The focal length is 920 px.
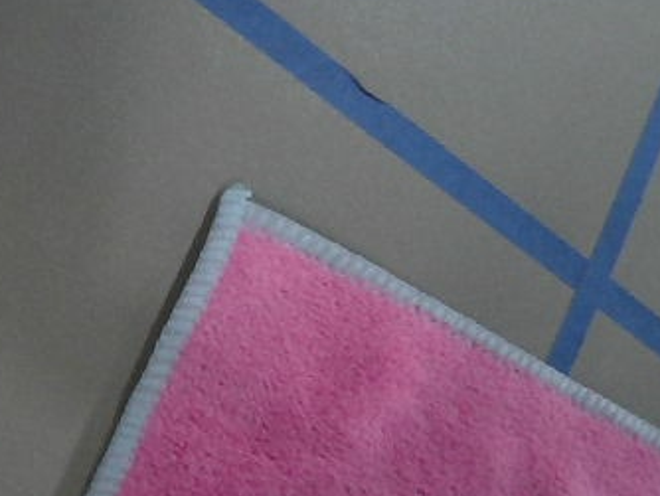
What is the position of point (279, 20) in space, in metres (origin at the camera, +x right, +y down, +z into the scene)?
(-0.012, -0.055, 0.219)

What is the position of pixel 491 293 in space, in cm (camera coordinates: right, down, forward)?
(4.3, 1.2, 25.9)

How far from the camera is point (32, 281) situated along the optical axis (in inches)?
7.63

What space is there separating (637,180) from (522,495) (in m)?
0.098

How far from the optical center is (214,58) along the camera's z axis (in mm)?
211

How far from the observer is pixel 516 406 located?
0.262m

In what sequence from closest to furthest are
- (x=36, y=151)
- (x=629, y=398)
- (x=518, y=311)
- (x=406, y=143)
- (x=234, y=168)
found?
1. (x=36, y=151)
2. (x=234, y=168)
3. (x=406, y=143)
4. (x=518, y=311)
5. (x=629, y=398)

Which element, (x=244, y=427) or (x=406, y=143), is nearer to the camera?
(x=244, y=427)

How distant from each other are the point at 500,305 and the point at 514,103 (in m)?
0.056

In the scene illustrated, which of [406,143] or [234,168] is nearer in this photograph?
[234,168]

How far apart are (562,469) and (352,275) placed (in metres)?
0.090

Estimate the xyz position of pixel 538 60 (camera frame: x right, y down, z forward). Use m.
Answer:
(0.058, -0.053, 0.263)

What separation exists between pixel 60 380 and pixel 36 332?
12 millimetres

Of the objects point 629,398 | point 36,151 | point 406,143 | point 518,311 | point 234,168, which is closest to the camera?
point 36,151

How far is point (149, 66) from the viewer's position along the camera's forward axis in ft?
0.667

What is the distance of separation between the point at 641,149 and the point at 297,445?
141 millimetres

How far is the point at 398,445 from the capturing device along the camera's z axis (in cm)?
24.2

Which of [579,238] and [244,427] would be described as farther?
[579,238]

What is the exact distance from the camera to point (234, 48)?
0.700ft

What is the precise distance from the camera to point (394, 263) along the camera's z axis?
24.1cm

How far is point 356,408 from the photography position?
9.21 inches

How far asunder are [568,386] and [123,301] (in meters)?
0.134

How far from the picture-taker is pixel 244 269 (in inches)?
8.45
